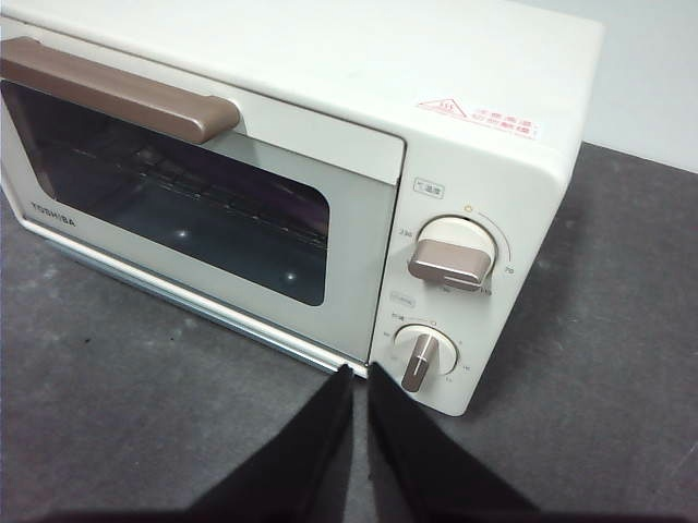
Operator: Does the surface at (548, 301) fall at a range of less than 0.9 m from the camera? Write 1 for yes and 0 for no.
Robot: 1
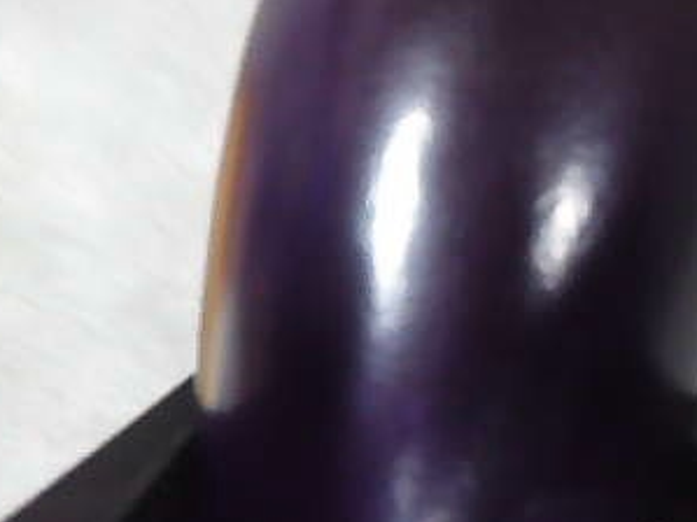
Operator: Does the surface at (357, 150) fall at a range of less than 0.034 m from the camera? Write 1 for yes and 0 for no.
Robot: 0
